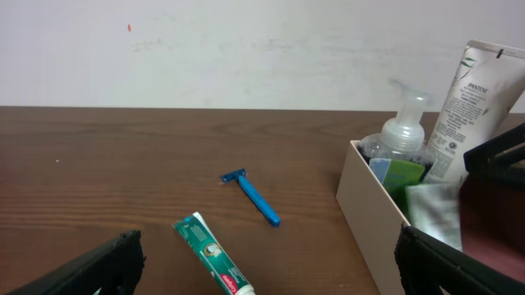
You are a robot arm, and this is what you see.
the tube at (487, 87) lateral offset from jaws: 21.5 centimeters to the right
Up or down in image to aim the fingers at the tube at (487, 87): Up
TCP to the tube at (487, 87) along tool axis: 18.3 centimeters
